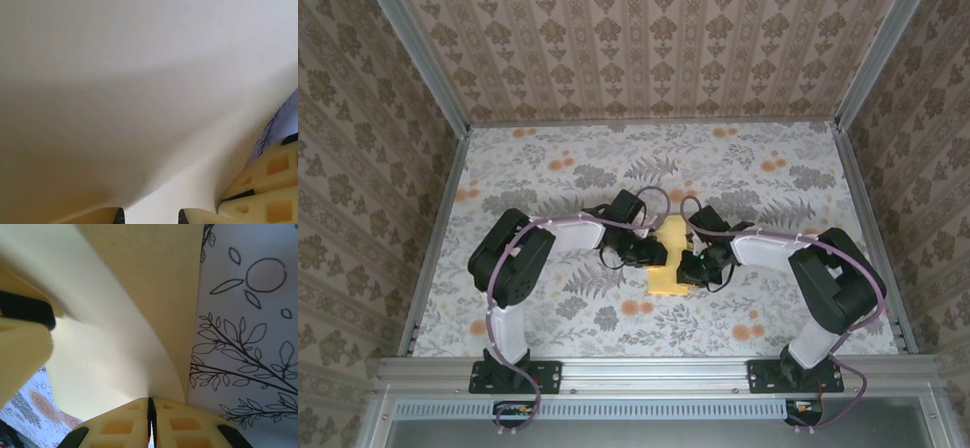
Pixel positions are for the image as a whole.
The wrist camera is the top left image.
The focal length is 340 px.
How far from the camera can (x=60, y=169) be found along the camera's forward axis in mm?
86

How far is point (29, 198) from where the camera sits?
83mm

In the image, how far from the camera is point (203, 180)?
0.434ft

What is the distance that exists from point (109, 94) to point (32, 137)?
0.023 metres

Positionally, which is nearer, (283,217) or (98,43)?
(98,43)

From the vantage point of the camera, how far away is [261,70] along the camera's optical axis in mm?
140

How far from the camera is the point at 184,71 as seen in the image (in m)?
0.107

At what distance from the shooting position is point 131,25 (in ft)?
0.288

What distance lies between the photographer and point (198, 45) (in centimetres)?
10.8

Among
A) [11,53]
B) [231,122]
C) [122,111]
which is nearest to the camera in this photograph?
[11,53]

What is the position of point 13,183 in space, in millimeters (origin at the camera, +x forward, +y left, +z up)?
(79, 31, -16)

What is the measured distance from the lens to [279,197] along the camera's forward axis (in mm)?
124

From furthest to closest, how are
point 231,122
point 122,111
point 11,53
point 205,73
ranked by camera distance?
point 231,122 > point 205,73 > point 122,111 > point 11,53

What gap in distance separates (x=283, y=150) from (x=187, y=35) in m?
0.071

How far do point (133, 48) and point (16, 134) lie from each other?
0.037m

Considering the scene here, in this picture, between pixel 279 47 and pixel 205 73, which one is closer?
pixel 205 73

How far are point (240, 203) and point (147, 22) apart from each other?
8.2cm

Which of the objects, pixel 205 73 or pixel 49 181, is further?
pixel 205 73

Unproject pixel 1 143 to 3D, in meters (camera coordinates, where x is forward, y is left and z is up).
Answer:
(0.074, 0.032, -0.007)

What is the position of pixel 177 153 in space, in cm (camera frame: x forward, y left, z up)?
(11.6, -0.9, -1.4)

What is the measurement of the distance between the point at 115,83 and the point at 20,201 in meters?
0.037

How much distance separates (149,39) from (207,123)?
0.044 metres

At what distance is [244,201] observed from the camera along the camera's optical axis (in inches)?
5.28
